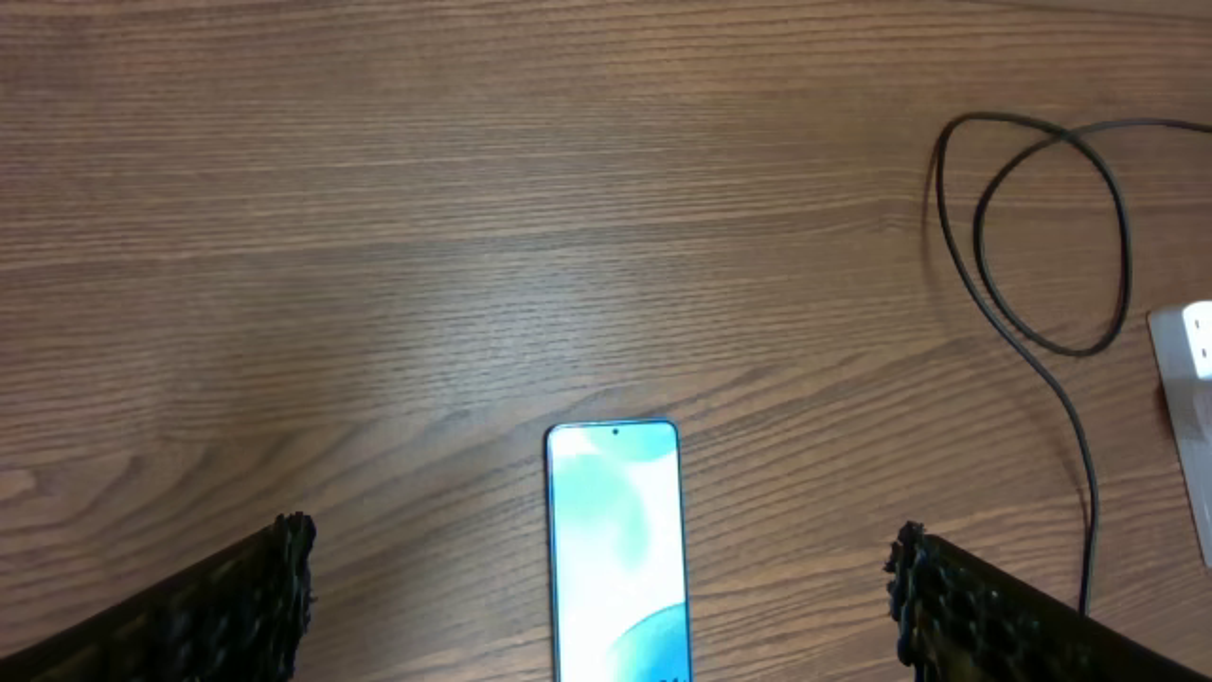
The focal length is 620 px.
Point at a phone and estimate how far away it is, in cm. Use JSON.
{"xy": [620, 605], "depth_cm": 32.8}
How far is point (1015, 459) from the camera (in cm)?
43.1
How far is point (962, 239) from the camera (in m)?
0.440
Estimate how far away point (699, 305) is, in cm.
37.1
